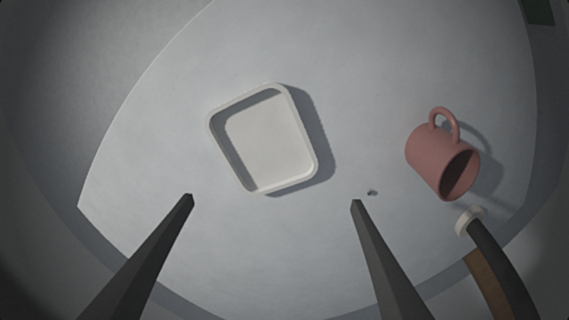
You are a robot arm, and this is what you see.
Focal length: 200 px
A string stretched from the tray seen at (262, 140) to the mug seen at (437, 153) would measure 218 millimetres.
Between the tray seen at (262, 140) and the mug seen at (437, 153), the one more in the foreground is the mug.
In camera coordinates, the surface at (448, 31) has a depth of 174 millimetres.
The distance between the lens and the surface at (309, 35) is 199 millimetres.
